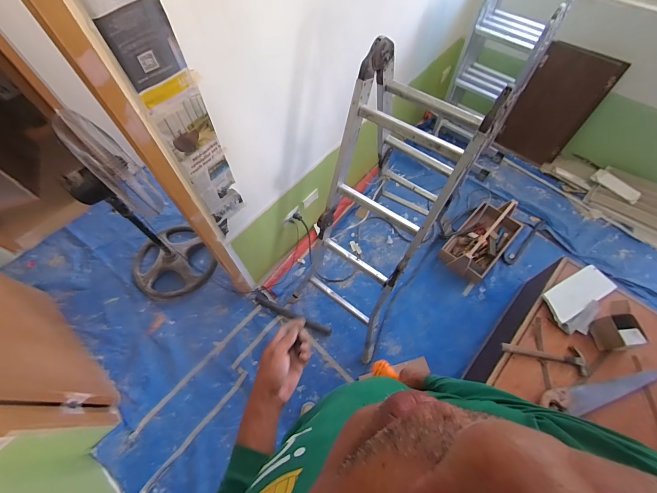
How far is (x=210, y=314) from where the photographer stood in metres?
1.671

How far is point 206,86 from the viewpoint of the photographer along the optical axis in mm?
910

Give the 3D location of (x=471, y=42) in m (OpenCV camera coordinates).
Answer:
(0.755, -1.078, 1.585)

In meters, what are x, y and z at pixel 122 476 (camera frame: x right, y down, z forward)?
(-0.875, 0.978, 1.274)

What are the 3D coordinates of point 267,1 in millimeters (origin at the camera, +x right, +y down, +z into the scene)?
(-176, -702, 858)

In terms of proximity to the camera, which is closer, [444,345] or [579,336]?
[579,336]

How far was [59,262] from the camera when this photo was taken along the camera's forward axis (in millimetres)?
1762

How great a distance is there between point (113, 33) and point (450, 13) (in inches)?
69.94

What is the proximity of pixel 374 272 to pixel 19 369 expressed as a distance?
4.371 ft

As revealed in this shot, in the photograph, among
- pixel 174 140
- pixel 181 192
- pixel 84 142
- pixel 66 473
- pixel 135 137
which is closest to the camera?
pixel 135 137

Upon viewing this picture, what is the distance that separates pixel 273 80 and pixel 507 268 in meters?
1.508

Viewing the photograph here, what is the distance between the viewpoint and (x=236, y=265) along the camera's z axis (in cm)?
137.6

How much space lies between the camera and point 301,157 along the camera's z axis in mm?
1318

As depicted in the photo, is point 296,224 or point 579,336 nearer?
point 579,336

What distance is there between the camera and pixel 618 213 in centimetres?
173.1

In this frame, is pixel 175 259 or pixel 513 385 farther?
pixel 175 259

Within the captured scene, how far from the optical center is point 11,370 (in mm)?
1042

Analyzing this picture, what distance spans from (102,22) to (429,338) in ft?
5.222

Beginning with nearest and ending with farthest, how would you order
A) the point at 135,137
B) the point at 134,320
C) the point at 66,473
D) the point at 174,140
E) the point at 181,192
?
1. the point at 135,137
2. the point at 174,140
3. the point at 181,192
4. the point at 66,473
5. the point at 134,320

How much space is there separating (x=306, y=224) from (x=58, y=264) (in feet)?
4.864

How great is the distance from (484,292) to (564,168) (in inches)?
42.09

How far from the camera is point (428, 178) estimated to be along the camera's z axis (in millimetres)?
1963

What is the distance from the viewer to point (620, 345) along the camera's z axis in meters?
1.109
